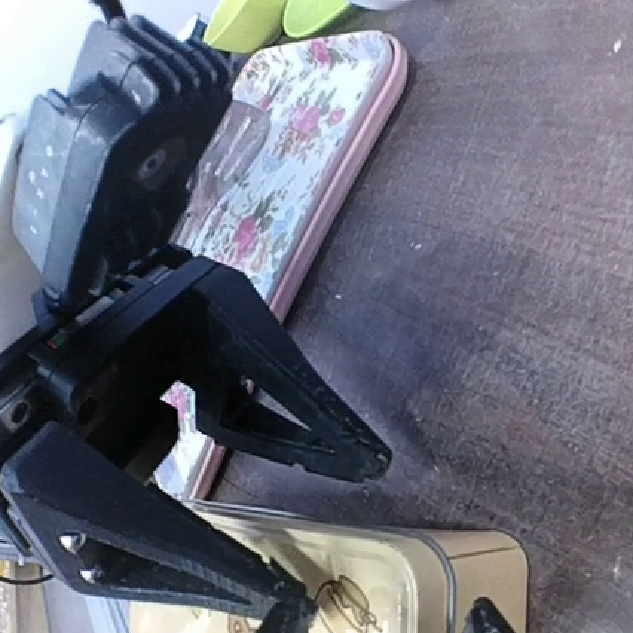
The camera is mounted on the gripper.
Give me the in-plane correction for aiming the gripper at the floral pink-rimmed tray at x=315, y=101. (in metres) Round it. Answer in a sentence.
Aiming the tool tip at the floral pink-rimmed tray at x=315, y=101 without moving forward requires 0.04 m left and 0.11 m up.
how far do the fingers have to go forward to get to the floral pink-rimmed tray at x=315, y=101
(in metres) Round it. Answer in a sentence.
The forward offset of the floral pink-rimmed tray at x=315, y=101 from the gripper's fingertips along the gripper's pointing direction is 0.26 m.
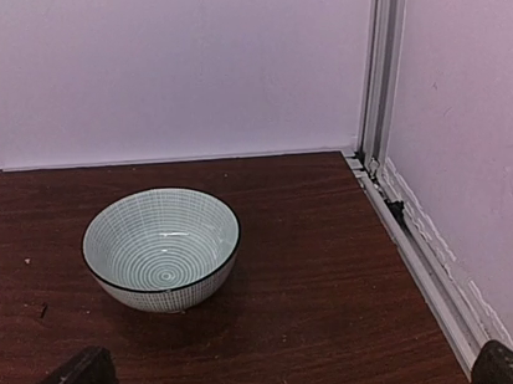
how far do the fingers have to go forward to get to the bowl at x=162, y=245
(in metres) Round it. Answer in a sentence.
The forward offset of the bowl at x=162, y=245 from the gripper's fingertips along the gripper's pointing direction is 0.19 m.
